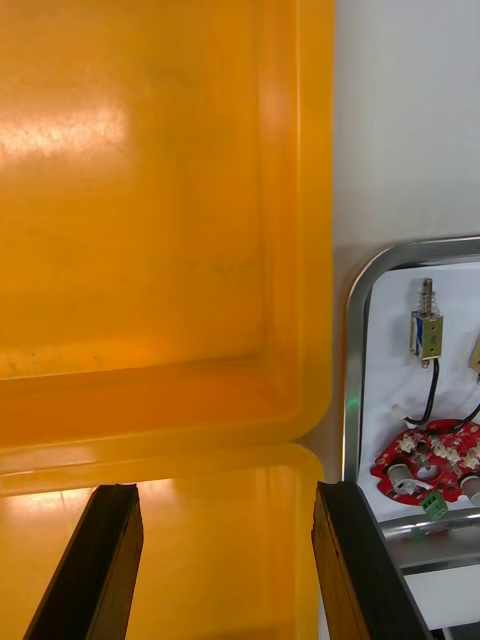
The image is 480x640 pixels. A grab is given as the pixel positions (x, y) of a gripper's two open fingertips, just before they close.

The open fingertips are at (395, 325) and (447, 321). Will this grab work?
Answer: Yes

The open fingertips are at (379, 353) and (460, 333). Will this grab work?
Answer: Yes

